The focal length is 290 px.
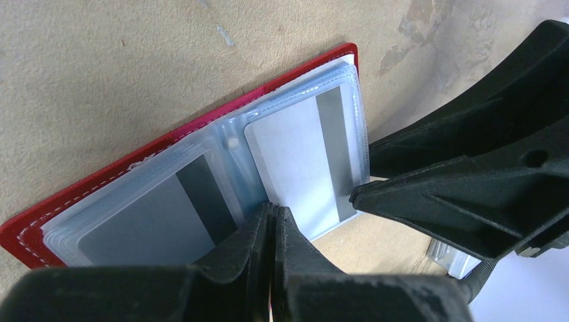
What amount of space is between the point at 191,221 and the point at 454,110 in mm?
144

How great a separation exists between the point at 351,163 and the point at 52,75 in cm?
13.4

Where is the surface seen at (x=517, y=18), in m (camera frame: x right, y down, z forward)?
(0.238, -0.151, 0.297)

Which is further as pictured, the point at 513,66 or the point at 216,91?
the point at 513,66

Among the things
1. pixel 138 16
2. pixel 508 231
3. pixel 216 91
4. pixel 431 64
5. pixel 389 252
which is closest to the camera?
pixel 138 16

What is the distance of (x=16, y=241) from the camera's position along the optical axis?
0.290 ft

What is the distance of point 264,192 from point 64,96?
8.5 centimetres

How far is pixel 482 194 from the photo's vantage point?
5.45 inches

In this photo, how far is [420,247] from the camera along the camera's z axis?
1.147 ft

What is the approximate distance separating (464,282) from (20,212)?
55.5cm

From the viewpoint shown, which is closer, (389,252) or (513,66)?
(513,66)

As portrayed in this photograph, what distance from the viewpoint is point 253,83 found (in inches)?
4.92

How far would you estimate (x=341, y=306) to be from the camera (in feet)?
0.10

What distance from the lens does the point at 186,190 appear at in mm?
110

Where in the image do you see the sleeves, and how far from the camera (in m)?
(147, 221), 0.104 m

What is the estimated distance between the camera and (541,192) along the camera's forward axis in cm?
12.9

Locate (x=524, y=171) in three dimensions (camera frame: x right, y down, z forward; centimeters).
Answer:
(9.9, 0.3, 12.0)

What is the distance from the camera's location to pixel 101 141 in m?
0.10
